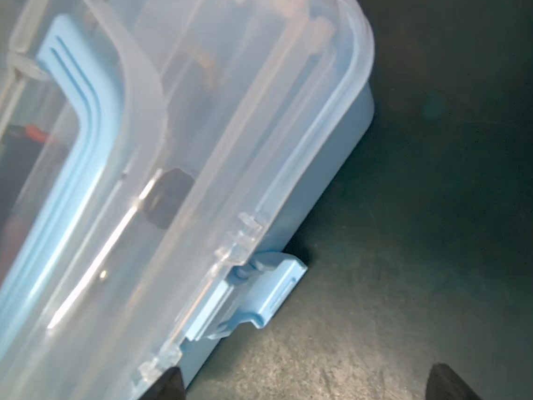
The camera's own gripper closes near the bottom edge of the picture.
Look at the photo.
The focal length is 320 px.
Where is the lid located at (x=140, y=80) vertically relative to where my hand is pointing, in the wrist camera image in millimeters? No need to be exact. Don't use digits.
seventy-eight millimetres up
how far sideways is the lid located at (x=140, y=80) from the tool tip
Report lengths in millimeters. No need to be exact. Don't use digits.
fifty-one millimetres to the left
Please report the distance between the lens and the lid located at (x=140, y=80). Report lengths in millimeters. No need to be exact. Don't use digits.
one hundred two millimetres
